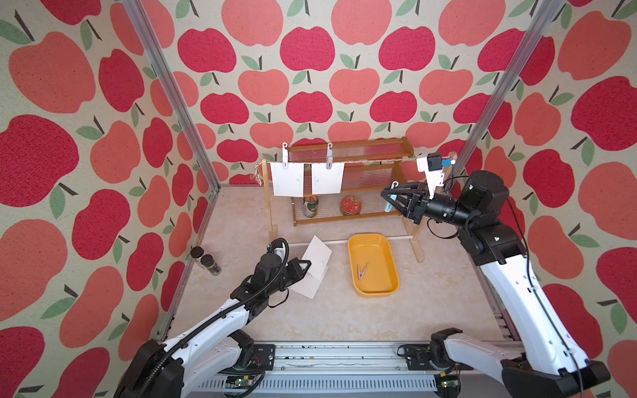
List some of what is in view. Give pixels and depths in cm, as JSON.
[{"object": "pink clothespin", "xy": [360, 274], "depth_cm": 91.5}, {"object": "aluminium base rail", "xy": [300, 365], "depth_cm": 74.2}, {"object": "yellow plastic tray", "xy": [374, 269], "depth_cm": 93.3}, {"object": "red lid tin", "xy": [350, 205], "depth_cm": 110.2}]
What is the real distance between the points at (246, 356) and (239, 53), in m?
0.94
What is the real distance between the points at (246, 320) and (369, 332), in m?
0.43
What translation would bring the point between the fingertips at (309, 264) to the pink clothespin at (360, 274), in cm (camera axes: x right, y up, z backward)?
18.8, -6.0, -9.1
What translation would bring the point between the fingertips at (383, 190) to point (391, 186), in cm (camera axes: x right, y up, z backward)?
1.6, 0.9, 0.9
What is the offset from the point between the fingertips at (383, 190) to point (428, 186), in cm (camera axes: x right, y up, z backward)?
7.4, 0.4, 7.6
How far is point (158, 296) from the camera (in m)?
0.83
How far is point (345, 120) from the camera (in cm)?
101.0
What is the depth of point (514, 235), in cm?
45.0
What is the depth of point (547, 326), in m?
0.39
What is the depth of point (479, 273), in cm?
95.4
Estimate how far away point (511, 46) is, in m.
0.80
